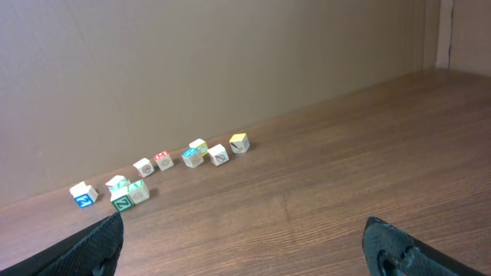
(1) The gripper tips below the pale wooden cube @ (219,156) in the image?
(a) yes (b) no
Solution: a
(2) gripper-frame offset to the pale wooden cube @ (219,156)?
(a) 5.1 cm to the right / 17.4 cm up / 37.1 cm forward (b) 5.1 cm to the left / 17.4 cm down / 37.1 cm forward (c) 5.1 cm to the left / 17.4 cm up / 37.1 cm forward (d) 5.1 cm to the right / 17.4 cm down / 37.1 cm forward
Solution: b
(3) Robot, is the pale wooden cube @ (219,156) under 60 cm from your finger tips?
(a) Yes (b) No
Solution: a
